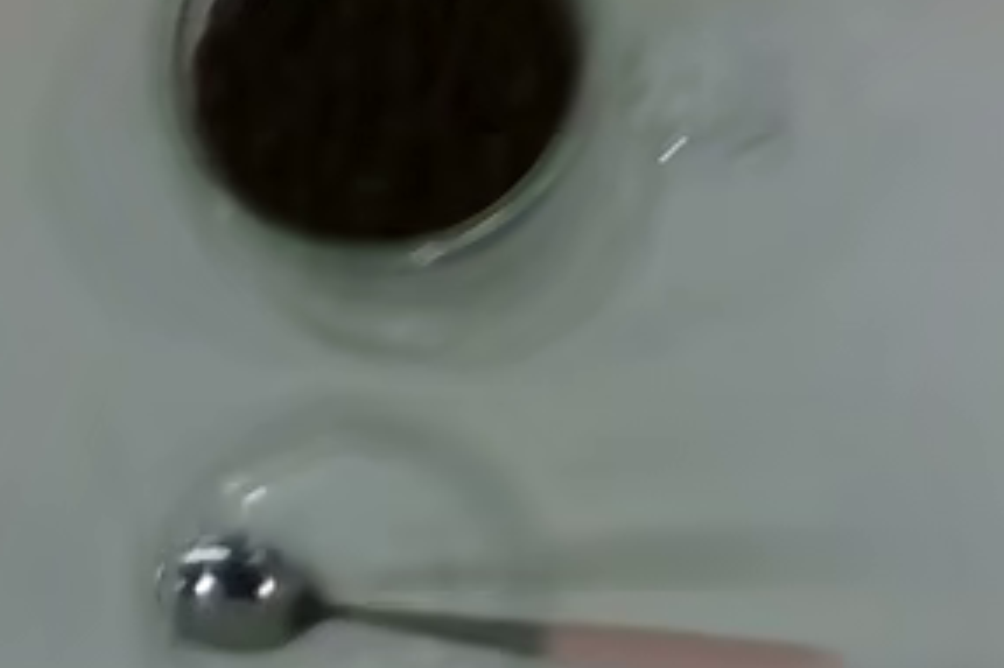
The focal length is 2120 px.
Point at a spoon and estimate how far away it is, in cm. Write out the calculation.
Position in the image: (474, 627)
Opposite edges: (162, 585), (834, 655)
Span in pixels = √((834 - 162)² + (655 - 585)²) = 676 px
Physical span ≈ 14.7 cm
Distance from the camera = focal length · physical span / span in pixels = 2120 · 14.7 / 676 = 46.1 cm
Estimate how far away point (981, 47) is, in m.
0.464
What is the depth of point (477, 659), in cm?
46.2
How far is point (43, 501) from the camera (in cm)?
48.1
